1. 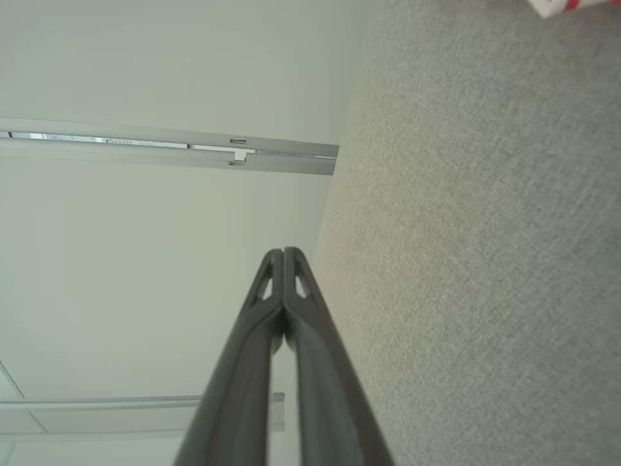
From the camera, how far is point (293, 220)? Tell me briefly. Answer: Somewhere near 0.808 metres.
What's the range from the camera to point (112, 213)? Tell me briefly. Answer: It's roughly 0.671 metres from the lens.
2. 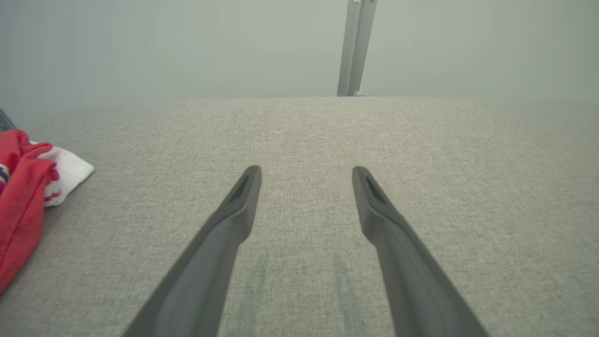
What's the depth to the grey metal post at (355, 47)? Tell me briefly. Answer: Looks like 0.594 metres.
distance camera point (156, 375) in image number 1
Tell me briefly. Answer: About 0.998 metres from the camera.
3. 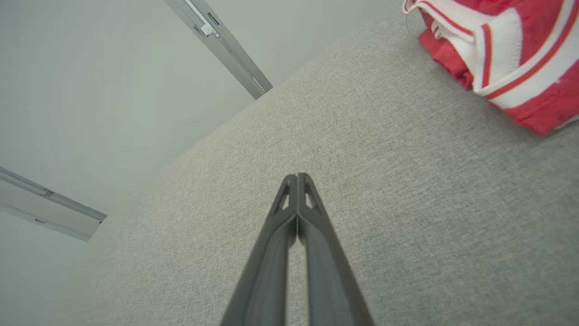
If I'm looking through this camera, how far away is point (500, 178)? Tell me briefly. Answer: I'd say 0.120 metres.
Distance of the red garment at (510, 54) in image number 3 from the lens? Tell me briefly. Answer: Its depth is about 0.120 metres.
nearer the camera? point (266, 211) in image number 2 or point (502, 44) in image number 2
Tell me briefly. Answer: Point (266, 211) in image number 2 is closest.
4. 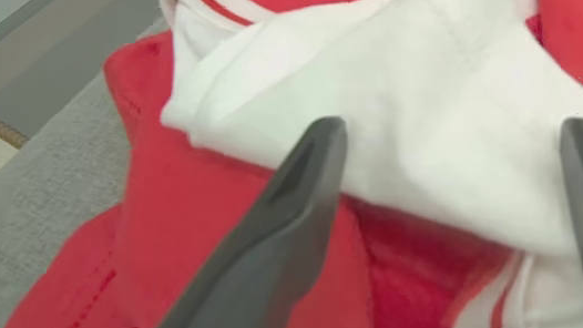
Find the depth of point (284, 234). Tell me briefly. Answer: Depth: 0.082 metres.
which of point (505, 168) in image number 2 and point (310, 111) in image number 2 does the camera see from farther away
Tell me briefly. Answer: Point (310, 111) in image number 2 is further.
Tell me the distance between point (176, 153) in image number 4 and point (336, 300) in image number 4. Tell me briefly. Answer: Around 0.065 metres.
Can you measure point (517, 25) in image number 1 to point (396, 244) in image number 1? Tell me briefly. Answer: My estimate is 0.142 metres.
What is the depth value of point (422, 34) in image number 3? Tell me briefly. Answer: 0.214 metres, roughly.
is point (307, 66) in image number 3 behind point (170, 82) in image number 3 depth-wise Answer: no
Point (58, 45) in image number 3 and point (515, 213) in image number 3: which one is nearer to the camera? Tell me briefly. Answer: The closer one is point (515, 213) in image number 3.
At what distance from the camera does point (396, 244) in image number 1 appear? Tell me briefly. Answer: Maybe 0.243 metres.
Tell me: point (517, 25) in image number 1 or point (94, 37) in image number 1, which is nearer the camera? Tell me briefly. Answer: Point (517, 25) in image number 1, it seems.
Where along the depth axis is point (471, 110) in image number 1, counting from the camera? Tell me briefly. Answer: It's roughly 0.181 metres from the lens.
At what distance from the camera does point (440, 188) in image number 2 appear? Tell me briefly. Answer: Estimated at 0.188 metres.
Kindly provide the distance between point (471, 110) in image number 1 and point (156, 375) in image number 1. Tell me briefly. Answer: 1.146 metres
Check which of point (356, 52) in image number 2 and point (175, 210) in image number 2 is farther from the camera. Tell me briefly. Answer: Farther: point (356, 52) in image number 2
